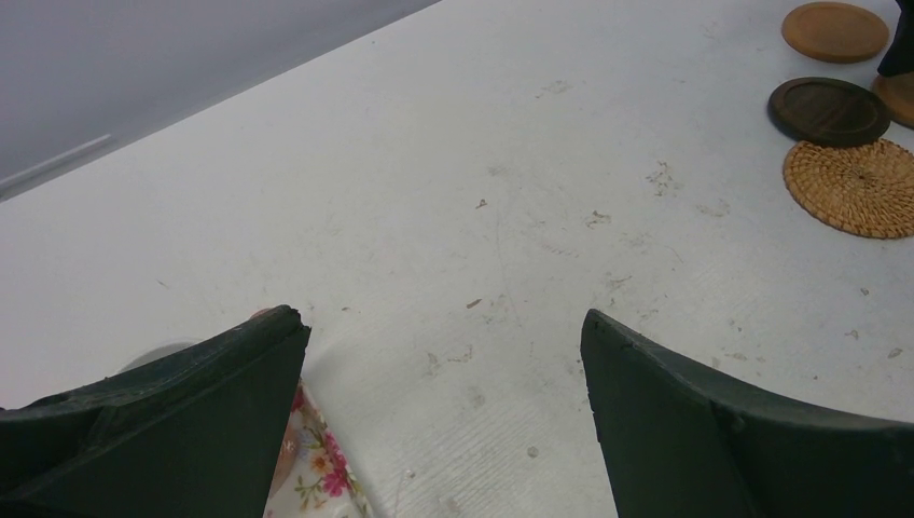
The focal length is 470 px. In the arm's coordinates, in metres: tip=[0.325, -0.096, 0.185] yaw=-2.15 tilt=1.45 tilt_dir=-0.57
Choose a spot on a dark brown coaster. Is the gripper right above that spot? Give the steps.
Dark brown coaster: pixel (827, 112)
Where the gripper would land: (471, 437)
Offset right in the picture ≈ 0.311 m
Offset up in the picture ≈ 0.259 m
Picture right, in the arm's axes = (cos(yaw), sin(yaw)) = (cos(-2.15), sin(-2.15)) = (-0.547, -0.837)
Picture up, in the arm's axes = (-sin(yaw), cos(yaw)) = (0.837, -0.547)
Move = offset right × picture right + offset up × picture up = 0.311 × (-0.547, -0.837) + 0.259 × (0.837, -0.547) = (0.047, -0.402) m
Target = tip + move = (0.325, -0.096) + (0.047, -0.402) = (0.372, -0.498) m
Length of the move = √(0.047² + (-0.402)²) = 0.405 m
Lined up (within 0.02 m)? 0.405 ≥ 0.02, so no
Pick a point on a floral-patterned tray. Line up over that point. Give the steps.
Floral-patterned tray: pixel (315, 490)
Where the gripper would land: (471, 437)
Offset right in the picture ≈ -0.097 m
Offset up in the picture ≈ -0.031 m
Picture right, in the arm's axes = (cos(yaw), sin(yaw)) = (cos(-2.15), sin(-2.15)) = (-0.547, -0.837)
Picture up, in the arm's axes = (-sin(yaw), cos(yaw)) = (0.837, -0.547)
Move = offset right × picture right + offset up × picture up = -0.097 × (-0.547, -0.837) + (-0.031) × (0.837, -0.547) = (0.027, 0.098) m
Target = tip + move = (0.325, -0.096) + (0.027, 0.098) = (0.352, 0.002) m
Length of the move = √(0.027² + 0.098²) = 0.102 m
Already lined up (within 0.02 m)? 0.102 ≥ 0.02, so no
